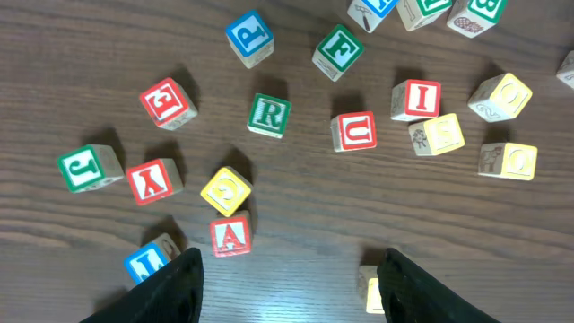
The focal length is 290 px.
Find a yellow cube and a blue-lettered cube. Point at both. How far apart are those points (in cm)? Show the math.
Yellow cube: at (226, 191), depth ≈ 23.4 cm
Blue-lettered cube: at (249, 35), depth ≈ 23.4 cm
Difference across the image ≈ 12.7 cm
Depth difference = 23.4 − 23.4 = 0.0 cm
Total distance = √(difference across the image² + depth difference²) = √(12.7² + 0.0²) = 12.7 cm
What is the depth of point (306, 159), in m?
0.268
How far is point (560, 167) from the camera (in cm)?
28.5
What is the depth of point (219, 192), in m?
0.234
